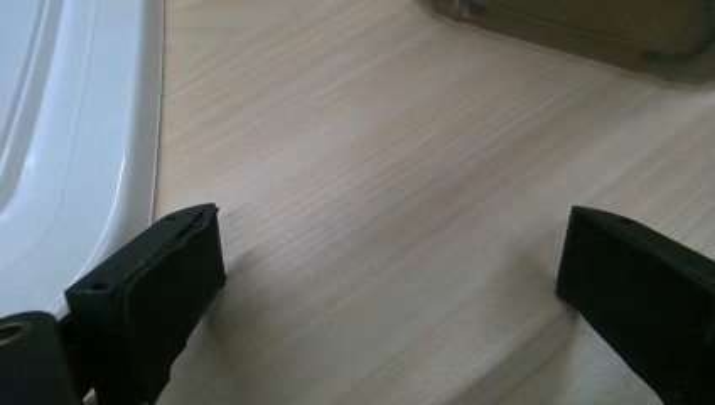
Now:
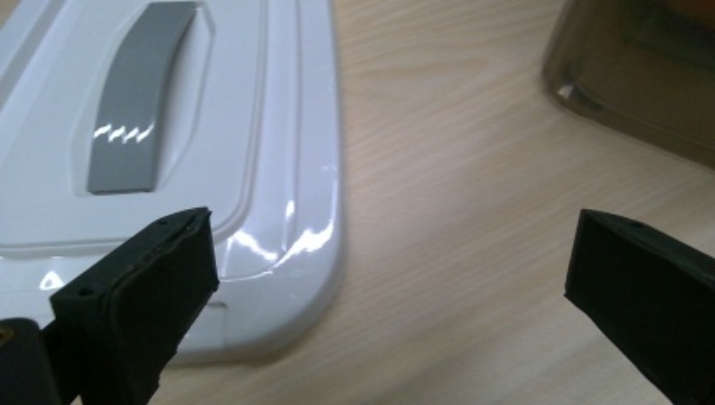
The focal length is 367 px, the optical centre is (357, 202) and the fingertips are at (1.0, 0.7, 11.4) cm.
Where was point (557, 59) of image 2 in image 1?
out of view
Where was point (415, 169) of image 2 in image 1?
[252, 112]
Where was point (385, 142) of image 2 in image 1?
[216, 84]
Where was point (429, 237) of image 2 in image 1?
[265, 193]
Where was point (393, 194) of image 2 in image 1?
[222, 147]
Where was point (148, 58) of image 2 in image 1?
out of view
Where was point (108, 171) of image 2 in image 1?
out of view
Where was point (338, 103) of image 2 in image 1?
[149, 42]
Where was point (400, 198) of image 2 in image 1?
[230, 150]
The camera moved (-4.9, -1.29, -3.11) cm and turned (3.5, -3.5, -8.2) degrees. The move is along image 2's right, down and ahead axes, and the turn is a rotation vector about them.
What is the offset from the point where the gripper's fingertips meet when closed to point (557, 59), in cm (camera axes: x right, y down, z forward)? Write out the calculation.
Match in image 1: out of view, so can't triangulate
Depth ≈ 18.4 cm
Right of the camera = (x - centre x) · depth / focal length = (557 - 357) · 18.4 / 367 = 10.0 cm
Down from the camera = (y - centre y) · depth / focal length = (59 - 202) · 18.4 / 367 = -7.2 cm
From the fingertips = (right, down, depth) - fingertips = (10.0, -7.2, 18.4) - (1.0, 0.7, 11.4) = (9.0, -7.9, 7.0) cm
If I closed now, would that point be between the fingertips? no
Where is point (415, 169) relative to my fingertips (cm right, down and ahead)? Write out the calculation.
Match in image 1: (252, 112)
Lens distortion: small
With the camera's turn undone = (252, 112) rotated by (-3.5, 3.5, 8.2) degrees = (289, 124)
Parallax in x = 289 - 415 = -126 px
Pixels from centre = 289 - 357 = -68 px
Depth = (focal length · move right - pixels from centre · move ahead) / parallax = (367 · (-4.9) - (-68) · (-3.11)) / (-126) = (-1798.3 - 211.48) / (-126) = -2009.78 / (-126) = 16.0 cm
Right of the camera = (x - centre x) · depth / focal length = (415 - 357) · 16.0 / 367 = 2.5 cm
Down from the camera = (y - centre y) · depth / focal length = (169 - 202) · 16.0 / 367 = -1.4 cm
From the fingertips = (right, down, depth) - fingertips = (2.5, -1.4, 16.0) - (1.0, 0.7, 11.4) = (1.5, -2.1, 4.6) cm
If I closed now, would that point be between the fingertips? no
